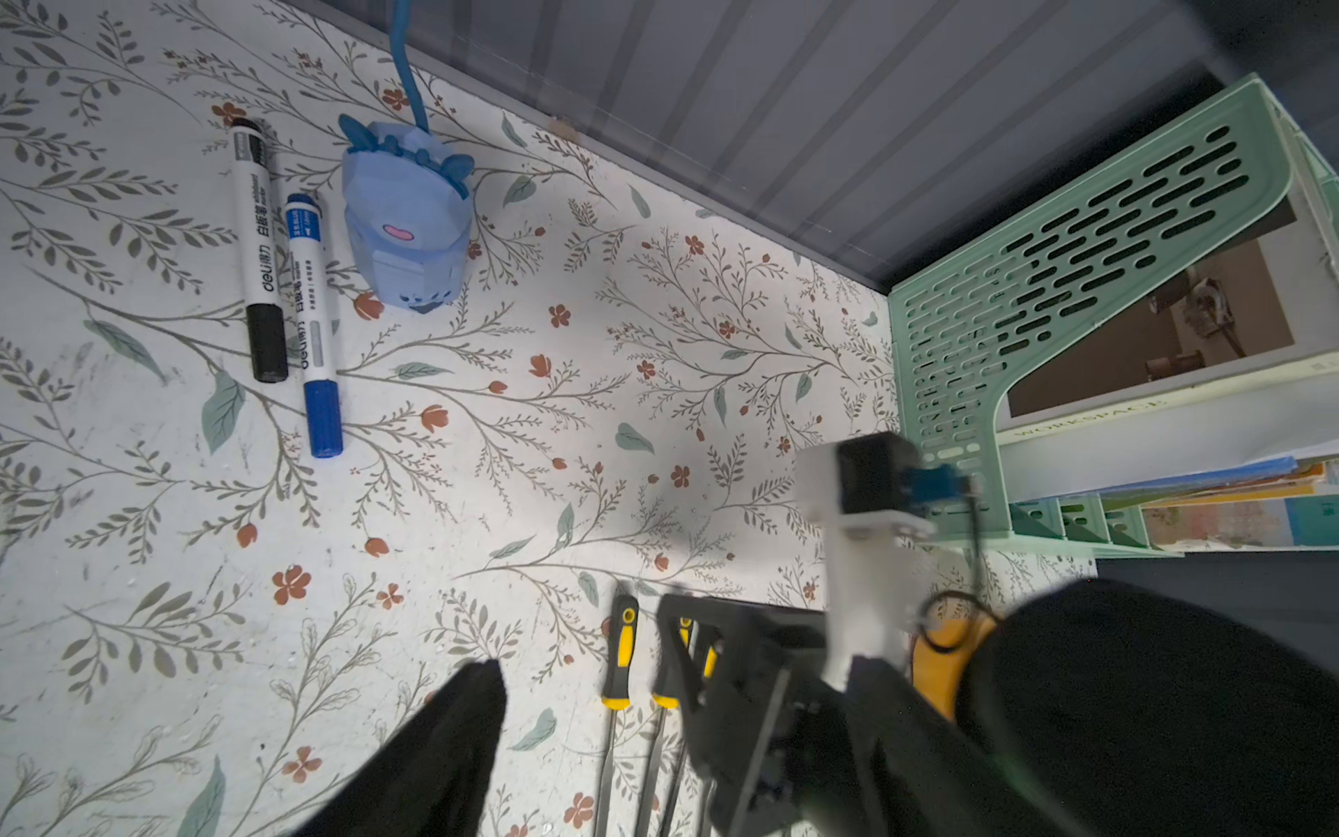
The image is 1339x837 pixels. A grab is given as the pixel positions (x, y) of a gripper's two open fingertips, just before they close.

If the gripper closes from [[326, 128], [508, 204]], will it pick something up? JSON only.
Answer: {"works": true}

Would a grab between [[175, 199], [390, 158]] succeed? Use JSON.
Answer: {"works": false, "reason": "finger_hits_object"}

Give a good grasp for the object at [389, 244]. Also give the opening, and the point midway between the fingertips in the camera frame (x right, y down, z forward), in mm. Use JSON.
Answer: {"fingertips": [[317, 150], [494, 224]], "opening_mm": 80, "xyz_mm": [-128, -107, 234]}

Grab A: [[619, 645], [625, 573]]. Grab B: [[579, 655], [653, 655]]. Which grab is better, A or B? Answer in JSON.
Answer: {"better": "B", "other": "finger_hits_object"}

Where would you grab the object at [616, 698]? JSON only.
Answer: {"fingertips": [[587, 677], [641, 678]]}

